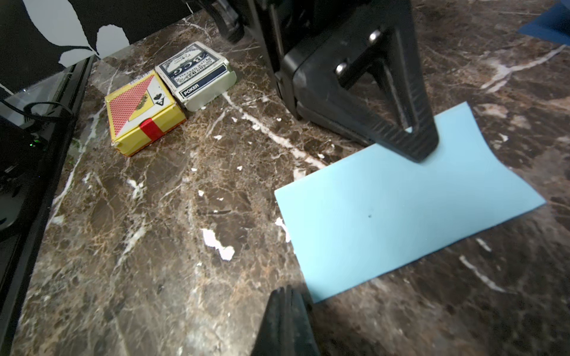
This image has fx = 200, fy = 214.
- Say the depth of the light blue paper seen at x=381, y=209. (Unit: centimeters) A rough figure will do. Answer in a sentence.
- Seen from the camera, the light blue paper seen at x=381, y=209 lies at a depth of 11 centimeters.
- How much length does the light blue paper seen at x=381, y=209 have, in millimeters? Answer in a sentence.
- End to end, the light blue paper seen at x=381, y=209 spans about 120 millimeters.
